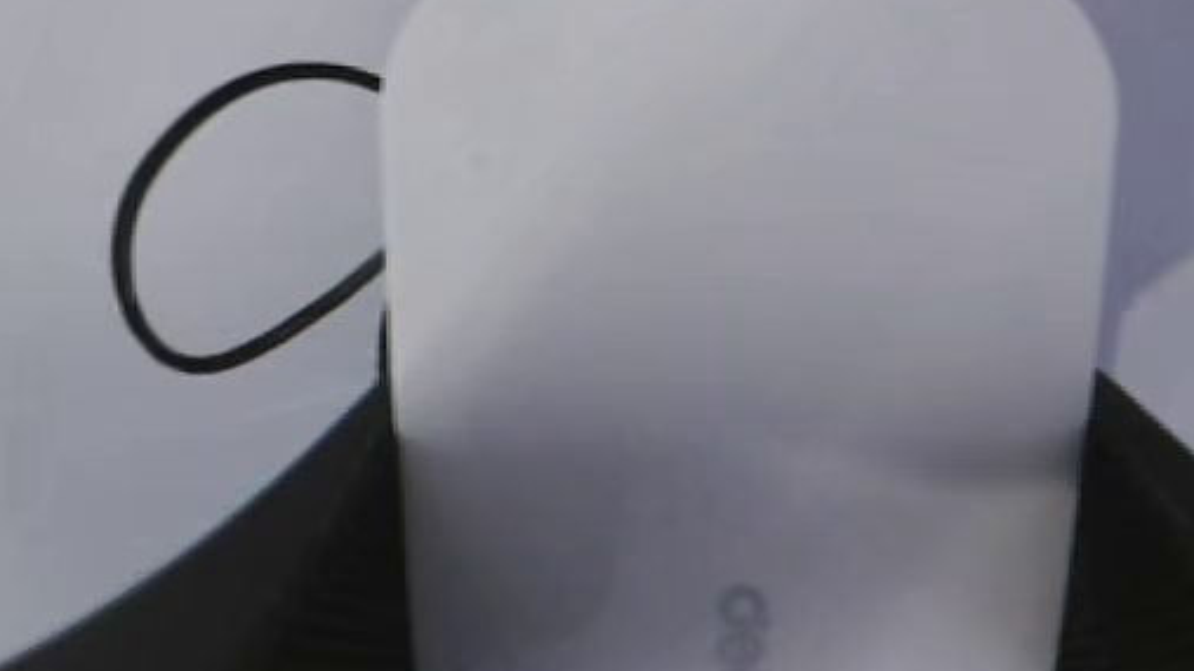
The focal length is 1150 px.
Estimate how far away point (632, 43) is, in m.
0.091
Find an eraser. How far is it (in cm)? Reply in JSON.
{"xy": [745, 210], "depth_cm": 9.5}
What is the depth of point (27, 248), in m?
0.149
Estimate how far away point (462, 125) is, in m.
0.092
